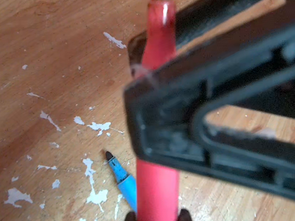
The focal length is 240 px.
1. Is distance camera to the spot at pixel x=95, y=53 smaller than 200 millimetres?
No
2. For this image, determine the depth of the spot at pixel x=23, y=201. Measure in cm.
19.1 centimetres
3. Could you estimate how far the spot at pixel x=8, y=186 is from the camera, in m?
0.191 metres
